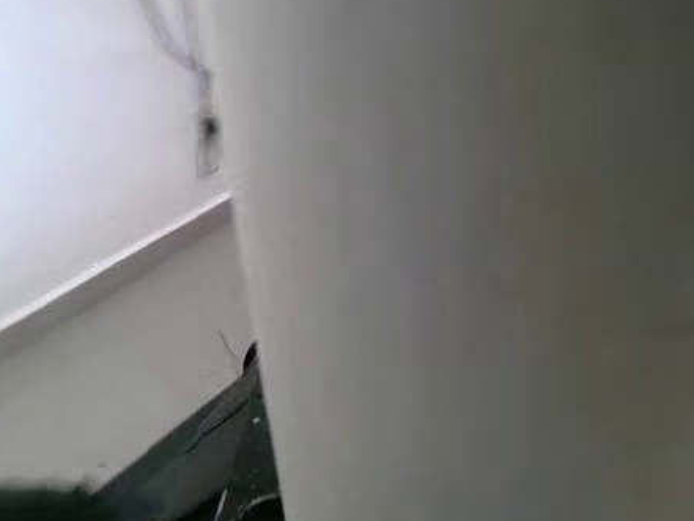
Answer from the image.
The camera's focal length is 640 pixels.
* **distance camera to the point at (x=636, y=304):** 4.6 cm
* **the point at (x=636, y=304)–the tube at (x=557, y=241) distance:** 0.8 cm
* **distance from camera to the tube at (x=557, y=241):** 4.5 cm
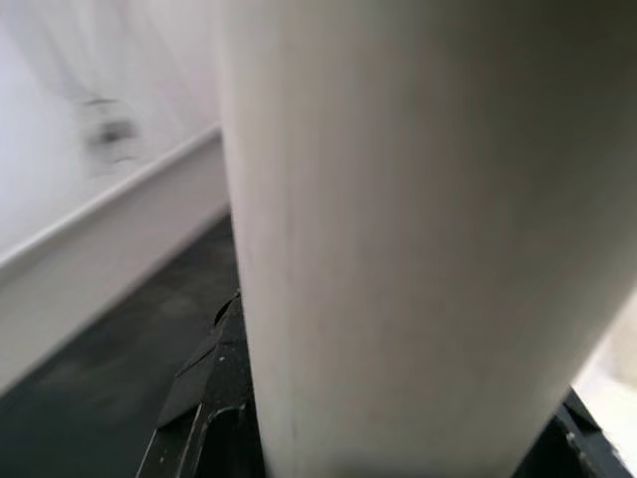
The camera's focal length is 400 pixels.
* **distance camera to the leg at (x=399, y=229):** 4.8 cm
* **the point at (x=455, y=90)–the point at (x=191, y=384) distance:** 5.7 cm
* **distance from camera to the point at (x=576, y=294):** 5.2 cm
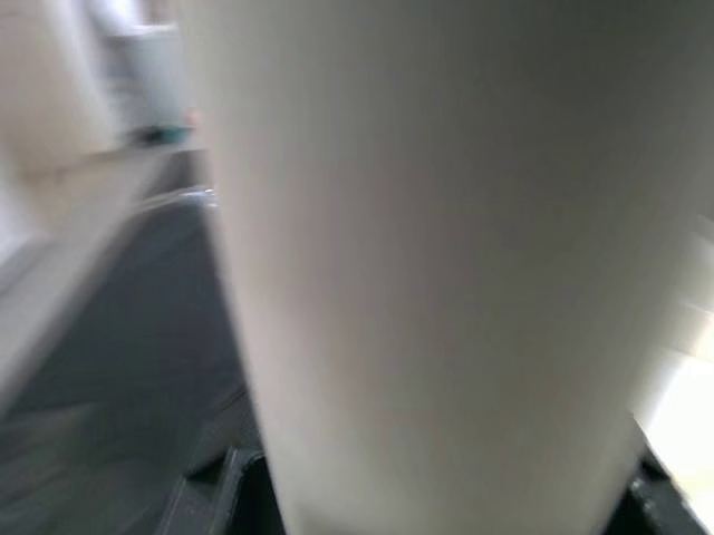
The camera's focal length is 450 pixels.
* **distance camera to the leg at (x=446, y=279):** 4.8 cm
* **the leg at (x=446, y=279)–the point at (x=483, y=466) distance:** 3.0 cm
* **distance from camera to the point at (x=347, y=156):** 4.5 cm
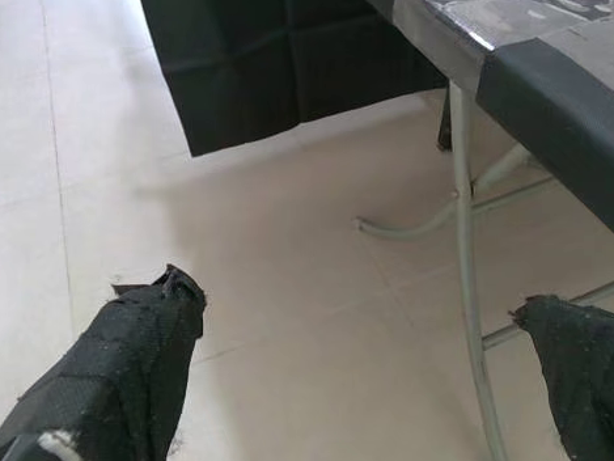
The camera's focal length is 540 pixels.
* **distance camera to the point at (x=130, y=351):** 7.3 cm
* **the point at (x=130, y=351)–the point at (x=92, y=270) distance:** 105.7 cm
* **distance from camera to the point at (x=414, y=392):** 82.4 cm
